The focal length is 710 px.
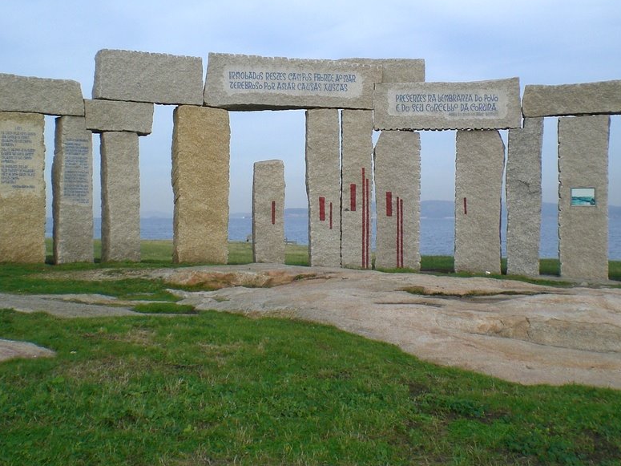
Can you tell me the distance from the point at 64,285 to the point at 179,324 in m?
5.29

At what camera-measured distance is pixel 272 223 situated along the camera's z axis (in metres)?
18.5

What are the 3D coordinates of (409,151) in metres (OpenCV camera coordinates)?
(2.65, -2.17, 18.82)

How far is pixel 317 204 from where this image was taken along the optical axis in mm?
18796

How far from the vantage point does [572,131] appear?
18.1m

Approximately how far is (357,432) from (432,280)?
753cm

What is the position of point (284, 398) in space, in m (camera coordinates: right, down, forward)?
(-0.26, 1.67, 7.22)

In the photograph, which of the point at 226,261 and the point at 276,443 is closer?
the point at 276,443

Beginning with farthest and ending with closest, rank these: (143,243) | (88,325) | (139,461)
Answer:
(143,243) → (88,325) → (139,461)

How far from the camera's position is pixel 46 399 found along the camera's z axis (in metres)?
6.60

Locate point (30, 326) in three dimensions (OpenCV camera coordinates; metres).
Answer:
(-3.62, 1.20, 9.39)

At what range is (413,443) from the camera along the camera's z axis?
6.32 m

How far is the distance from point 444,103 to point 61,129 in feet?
32.1

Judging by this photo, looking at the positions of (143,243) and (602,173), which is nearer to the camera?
(602,173)

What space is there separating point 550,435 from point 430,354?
2789 millimetres

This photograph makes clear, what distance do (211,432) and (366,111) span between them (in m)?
13.7

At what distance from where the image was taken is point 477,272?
1852 cm

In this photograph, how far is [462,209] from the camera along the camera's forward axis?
1870 centimetres

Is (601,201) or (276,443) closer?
(276,443)

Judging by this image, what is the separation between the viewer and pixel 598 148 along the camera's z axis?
708 inches

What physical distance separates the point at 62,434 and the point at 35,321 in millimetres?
4098

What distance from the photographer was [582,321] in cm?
1030

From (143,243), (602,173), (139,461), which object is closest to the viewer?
(139,461)
